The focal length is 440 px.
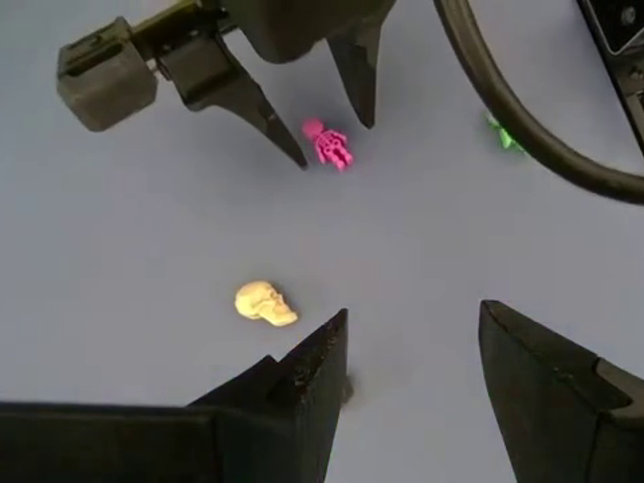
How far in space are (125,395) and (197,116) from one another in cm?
17.0

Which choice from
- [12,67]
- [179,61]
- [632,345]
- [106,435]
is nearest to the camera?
[106,435]

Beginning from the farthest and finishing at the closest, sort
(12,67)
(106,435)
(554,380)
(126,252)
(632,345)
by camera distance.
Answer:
(12,67)
(126,252)
(632,345)
(554,380)
(106,435)

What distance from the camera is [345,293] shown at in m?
0.246

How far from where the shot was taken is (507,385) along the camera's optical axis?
0.082 meters

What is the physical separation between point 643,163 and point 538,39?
0.307ft

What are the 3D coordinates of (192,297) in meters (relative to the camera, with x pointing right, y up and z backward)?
(-0.074, -0.032, -0.260)

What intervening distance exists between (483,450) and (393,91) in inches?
8.19

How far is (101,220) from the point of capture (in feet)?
0.902

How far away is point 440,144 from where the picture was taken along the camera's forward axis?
247 millimetres

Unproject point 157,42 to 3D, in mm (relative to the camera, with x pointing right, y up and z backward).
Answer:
(-64, 78, -176)

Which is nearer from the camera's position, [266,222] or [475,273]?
[475,273]

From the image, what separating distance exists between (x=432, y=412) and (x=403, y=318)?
5.3 centimetres

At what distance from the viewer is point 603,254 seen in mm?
225

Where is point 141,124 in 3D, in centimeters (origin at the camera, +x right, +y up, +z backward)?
(-11.0, 7.2, -27.9)

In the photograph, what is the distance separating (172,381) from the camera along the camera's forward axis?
256mm

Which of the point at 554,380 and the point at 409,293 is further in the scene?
the point at 409,293

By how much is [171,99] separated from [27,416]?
269 mm

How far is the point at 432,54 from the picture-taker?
25.5 centimetres

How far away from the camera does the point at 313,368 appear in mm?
70

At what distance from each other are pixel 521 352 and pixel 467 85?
0.695 feet

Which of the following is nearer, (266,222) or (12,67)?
(266,222)

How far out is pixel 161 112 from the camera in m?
0.278
